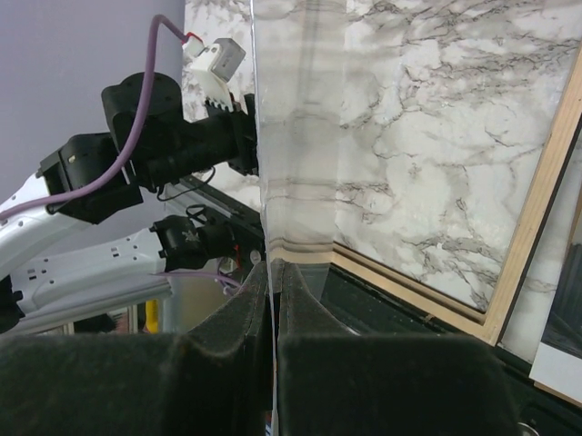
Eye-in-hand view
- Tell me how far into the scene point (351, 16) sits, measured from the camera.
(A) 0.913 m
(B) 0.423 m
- B
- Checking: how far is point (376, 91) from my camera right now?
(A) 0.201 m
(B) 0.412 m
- B
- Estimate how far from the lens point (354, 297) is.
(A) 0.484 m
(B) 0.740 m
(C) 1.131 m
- A
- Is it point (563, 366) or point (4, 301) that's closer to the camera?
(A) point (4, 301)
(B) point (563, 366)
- B
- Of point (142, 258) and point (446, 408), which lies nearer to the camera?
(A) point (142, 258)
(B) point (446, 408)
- B
